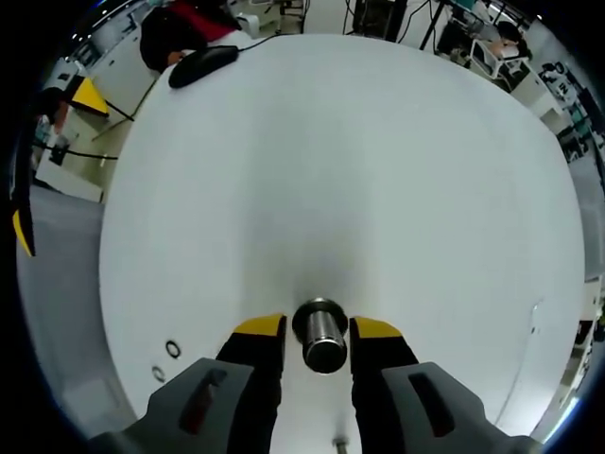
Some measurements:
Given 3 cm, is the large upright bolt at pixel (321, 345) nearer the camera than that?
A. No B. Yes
A. No
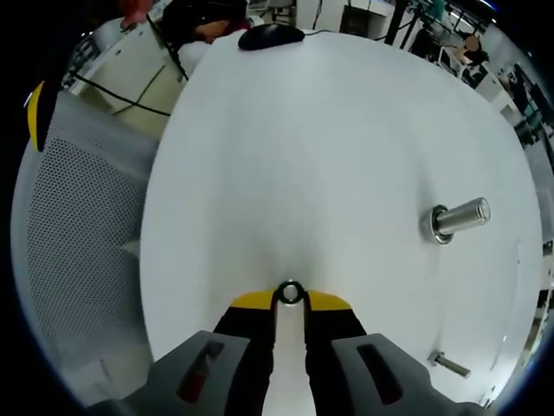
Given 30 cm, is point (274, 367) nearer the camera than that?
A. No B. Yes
B. Yes
